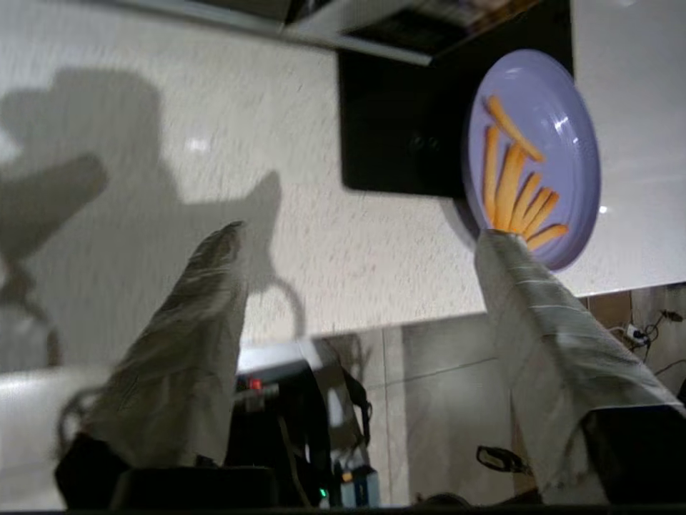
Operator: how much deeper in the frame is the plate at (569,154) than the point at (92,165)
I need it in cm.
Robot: 23.3 cm
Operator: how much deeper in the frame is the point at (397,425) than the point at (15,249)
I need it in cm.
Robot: 117.4 cm
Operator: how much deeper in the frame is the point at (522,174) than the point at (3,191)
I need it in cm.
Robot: 21.4 cm
